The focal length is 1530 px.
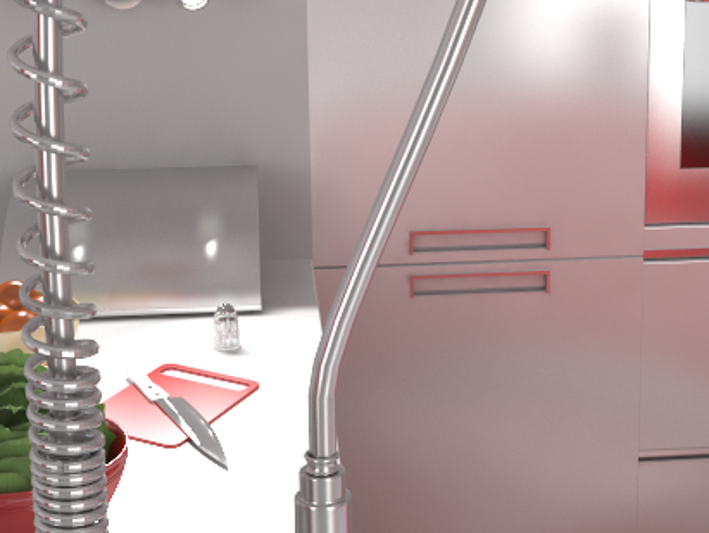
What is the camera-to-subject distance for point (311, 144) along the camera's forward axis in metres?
2.66

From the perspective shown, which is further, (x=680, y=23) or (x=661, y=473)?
(x=661, y=473)

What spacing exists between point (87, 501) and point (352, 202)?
2.00 meters

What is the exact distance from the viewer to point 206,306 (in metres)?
2.41

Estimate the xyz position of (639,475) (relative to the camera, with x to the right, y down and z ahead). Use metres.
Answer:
(0.53, 0.39, 2.88)

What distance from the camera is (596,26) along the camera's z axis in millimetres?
2639

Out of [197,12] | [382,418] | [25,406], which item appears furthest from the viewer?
[382,418]

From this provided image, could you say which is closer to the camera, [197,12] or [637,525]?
[197,12]

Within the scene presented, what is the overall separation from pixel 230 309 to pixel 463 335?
658mm

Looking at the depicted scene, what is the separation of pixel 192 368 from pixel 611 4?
1015mm

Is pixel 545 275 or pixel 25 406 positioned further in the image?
pixel 545 275

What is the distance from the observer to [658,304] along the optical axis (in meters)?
2.79

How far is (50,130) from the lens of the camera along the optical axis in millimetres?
673

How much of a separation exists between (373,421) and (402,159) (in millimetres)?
2150

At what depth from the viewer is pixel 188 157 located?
2.66m

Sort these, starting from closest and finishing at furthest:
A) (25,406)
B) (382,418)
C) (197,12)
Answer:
(25,406) → (197,12) → (382,418)

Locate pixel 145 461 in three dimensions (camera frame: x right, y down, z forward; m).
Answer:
(-0.25, 0.23, 1.86)

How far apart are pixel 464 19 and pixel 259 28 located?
1.97 m

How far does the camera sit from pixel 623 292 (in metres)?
2.77

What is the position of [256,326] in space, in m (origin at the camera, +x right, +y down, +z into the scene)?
(-0.15, 0.09, 2.35)

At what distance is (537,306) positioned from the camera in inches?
109

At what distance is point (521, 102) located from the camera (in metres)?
2.67

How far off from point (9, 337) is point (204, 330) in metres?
0.35
